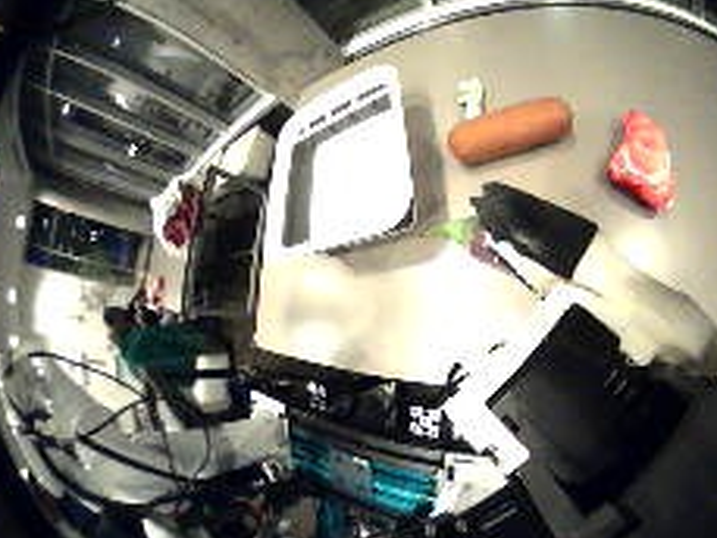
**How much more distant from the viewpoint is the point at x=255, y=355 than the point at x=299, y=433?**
About 139 centimeters

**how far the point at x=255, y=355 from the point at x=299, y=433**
About 160 centimeters

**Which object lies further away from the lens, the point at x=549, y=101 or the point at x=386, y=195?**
The point at x=386, y=195

